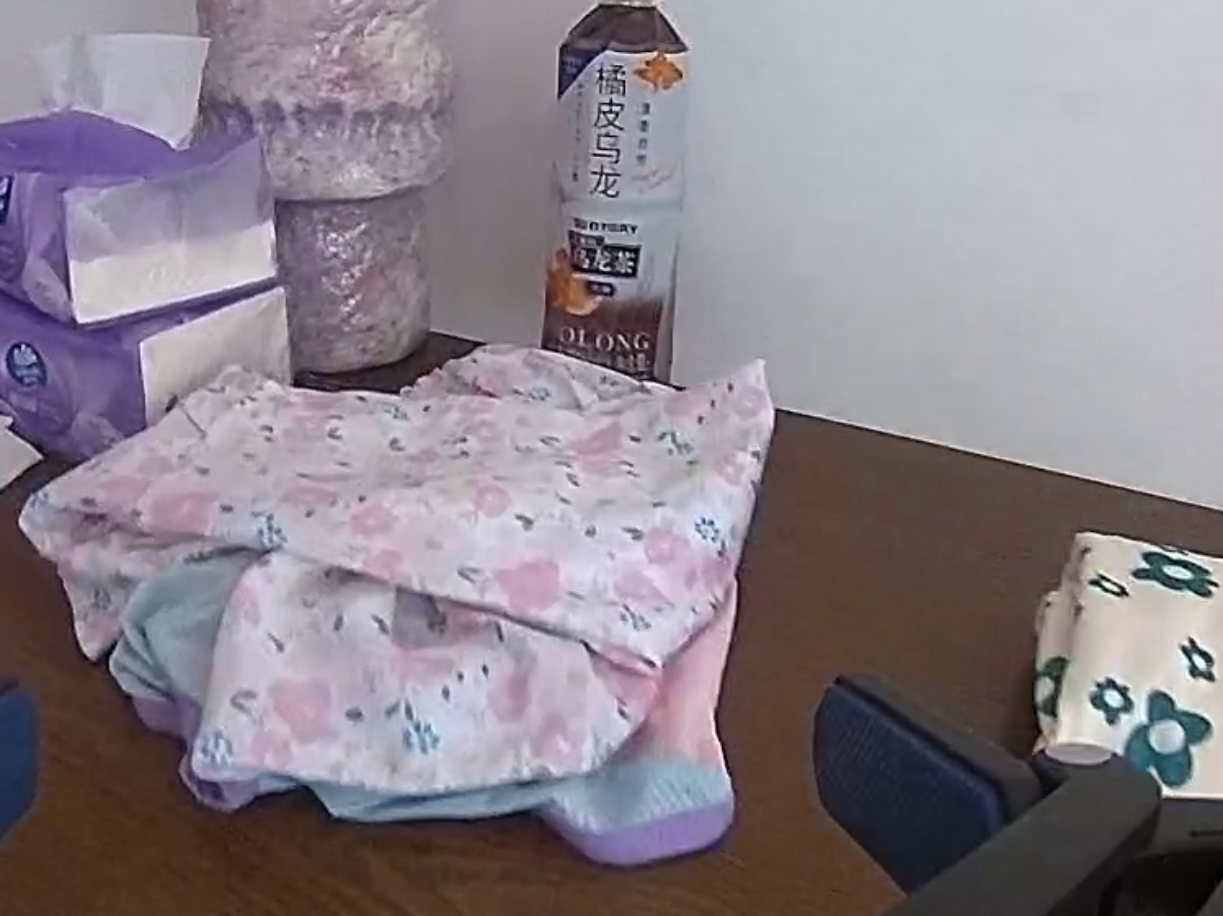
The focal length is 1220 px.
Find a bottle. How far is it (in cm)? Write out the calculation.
Location: (626, 53)
Opposite edges: (558, 163), (685, 170)
Size in pixels = sqrt((685 - 558)**2 + (170 - 163)**2) = 127 px
Real size ~ 5.7 cm
Distance from the camera = focal length * real size / size in pixels = 1220 * 5.7 / 127 = 54.8 cm
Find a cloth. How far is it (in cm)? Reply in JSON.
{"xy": [472, 591], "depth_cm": 36.3}
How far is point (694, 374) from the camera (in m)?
0.615
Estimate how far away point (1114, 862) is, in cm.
7.2
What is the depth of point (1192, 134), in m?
0.450
